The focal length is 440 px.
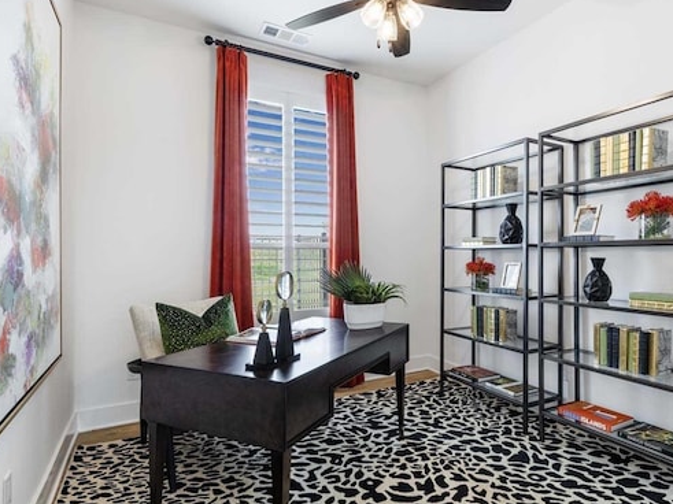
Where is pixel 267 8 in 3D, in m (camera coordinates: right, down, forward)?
(-0.47, -1.72, 3.14)

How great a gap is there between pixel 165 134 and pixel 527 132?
2.74 meters

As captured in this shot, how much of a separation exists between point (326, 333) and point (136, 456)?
4.34 ft

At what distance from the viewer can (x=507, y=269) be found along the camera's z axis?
3246 millimetres

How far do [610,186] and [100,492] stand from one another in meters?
3.30

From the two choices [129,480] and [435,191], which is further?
[435,191]

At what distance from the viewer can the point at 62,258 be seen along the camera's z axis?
9.70ft

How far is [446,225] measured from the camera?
165 inches

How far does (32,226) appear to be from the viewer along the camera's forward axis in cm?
196

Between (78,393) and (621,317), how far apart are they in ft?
11.9

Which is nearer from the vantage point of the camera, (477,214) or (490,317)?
(490,317)

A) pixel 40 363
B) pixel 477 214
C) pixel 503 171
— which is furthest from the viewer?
pixel 477 214

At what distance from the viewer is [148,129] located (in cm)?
335

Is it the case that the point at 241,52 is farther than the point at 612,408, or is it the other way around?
the point at 241,52

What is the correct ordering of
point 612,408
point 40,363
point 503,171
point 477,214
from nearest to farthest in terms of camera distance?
point 40,363, point 612,408, point 503,171, point 477,214

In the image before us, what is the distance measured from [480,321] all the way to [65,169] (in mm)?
3087

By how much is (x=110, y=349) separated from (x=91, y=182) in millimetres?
1174

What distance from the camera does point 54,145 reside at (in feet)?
8.00

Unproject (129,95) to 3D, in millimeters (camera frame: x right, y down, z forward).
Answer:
(-1473, -1131, 3303)

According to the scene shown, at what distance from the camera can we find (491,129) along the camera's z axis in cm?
362

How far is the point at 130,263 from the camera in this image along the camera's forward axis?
10.8 ft

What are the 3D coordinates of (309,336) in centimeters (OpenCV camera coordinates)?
(-14, 47, 244)

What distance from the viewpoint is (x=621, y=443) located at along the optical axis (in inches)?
86.4
